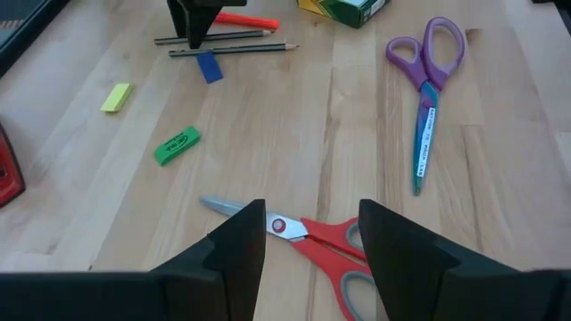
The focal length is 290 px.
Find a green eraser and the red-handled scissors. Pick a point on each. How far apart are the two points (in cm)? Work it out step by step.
Green eraser: at (187, 138), depth ≈ 29.3 cm
Red-handled scissors: at (308, 233), depth ≈ 22.0 cm
Offset across the image ≈ 14.1 cm
Depth offset = 29.3 - 22.0 = 7.3 cm
Total distance = sqrt(offset across the image^2 + depth offset^2) = sqrt(14.1^2 + 7.3^2) = 15.9 cm
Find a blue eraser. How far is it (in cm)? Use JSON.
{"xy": [205, 58], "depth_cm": 35.5}
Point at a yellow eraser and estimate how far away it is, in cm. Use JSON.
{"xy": [111, 106], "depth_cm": 33.9}
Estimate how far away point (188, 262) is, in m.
0.062
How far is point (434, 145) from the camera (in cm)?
24.8
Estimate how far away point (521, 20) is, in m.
0.306
